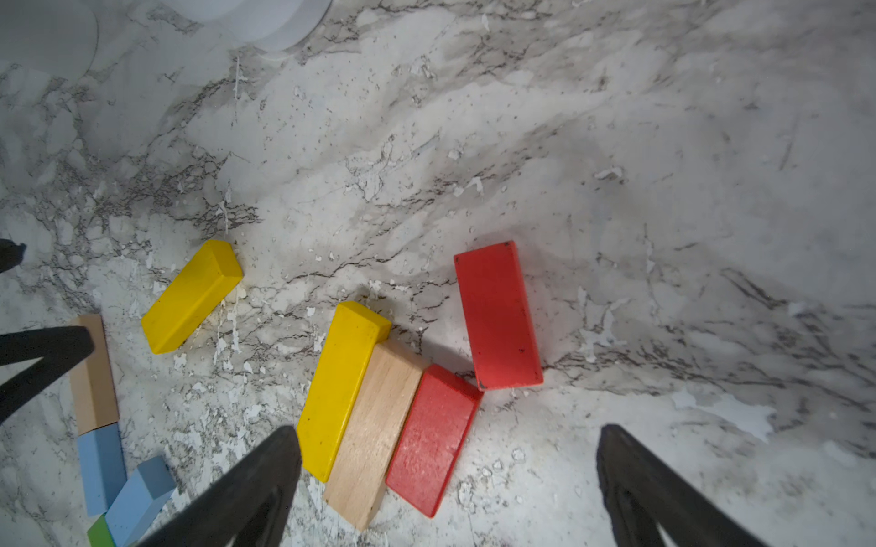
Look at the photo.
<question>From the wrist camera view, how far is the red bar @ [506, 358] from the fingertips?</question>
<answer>The fingertips are 54 millimetres from the red bar @ [506, 358].</answer>
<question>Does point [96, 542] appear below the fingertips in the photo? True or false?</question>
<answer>True.</answer>
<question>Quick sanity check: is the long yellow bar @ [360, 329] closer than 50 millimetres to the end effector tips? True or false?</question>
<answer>false</answer>
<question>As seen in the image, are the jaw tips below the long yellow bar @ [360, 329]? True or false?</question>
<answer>True.</answer>
